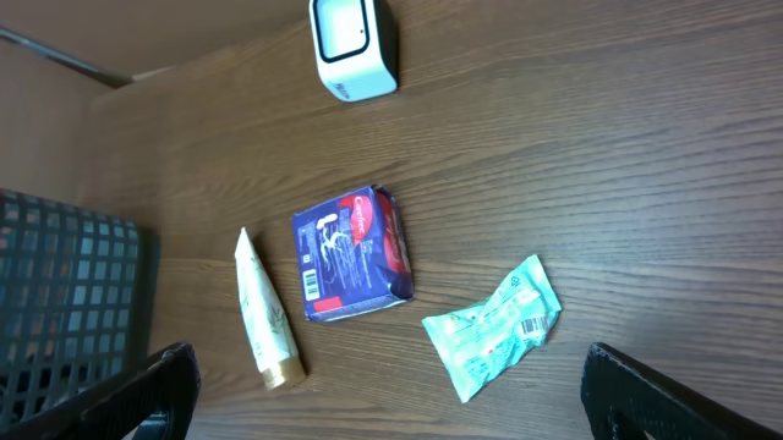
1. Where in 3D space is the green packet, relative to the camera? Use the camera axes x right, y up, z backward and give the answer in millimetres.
(92, -111, -373)
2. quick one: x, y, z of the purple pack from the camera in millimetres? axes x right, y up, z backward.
(-34, -53, -417)
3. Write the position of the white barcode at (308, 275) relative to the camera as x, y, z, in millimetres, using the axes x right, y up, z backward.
(-90, -66, -451)
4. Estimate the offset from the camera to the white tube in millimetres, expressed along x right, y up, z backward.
(-138, -155, -477)
